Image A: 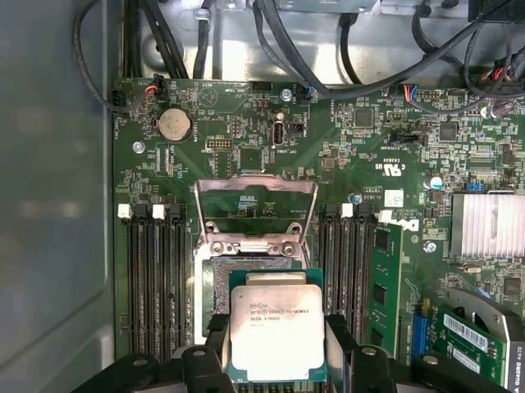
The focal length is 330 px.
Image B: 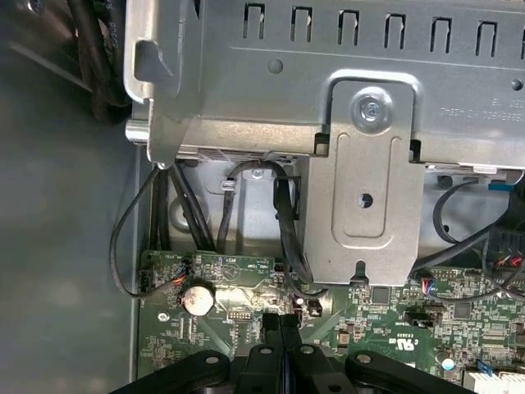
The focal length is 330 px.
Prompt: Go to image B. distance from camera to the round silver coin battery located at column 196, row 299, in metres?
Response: I'd estimate 0.213 m.

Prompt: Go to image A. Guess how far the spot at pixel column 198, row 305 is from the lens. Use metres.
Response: It's about 0.215 m away.

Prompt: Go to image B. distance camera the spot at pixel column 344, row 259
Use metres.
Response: About 0.135 m from the camera.

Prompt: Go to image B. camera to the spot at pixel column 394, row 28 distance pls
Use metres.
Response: Roughly 0.130 m from the viewpoint.

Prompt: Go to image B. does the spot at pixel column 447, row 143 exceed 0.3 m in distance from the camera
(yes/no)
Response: No.

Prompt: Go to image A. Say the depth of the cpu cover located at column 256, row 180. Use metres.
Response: 0.212 m.

